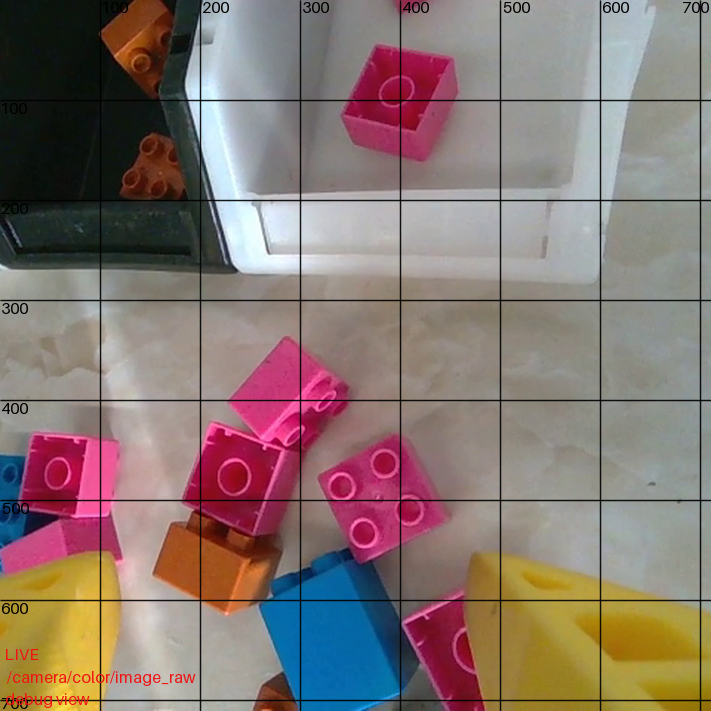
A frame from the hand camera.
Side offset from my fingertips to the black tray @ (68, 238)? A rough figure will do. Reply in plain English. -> The left/right displacement of the black tray @ (68, 238) relative to the tool tip is 9 cm to the left.
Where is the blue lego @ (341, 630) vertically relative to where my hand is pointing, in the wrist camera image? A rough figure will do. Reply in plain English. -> In the eye-in-hand camera, the up/down gap between the gripper's aim and the blue lego @ (341, 630) is 7 cm down.
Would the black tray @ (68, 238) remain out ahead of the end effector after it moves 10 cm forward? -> yep
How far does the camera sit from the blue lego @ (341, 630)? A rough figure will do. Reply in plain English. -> The blue lego @ (341, 630) sits 17 cm from the camera.
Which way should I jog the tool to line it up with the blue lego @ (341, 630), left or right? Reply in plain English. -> For alignment with the blue lego @ (341, 630), the direction of travel is right.
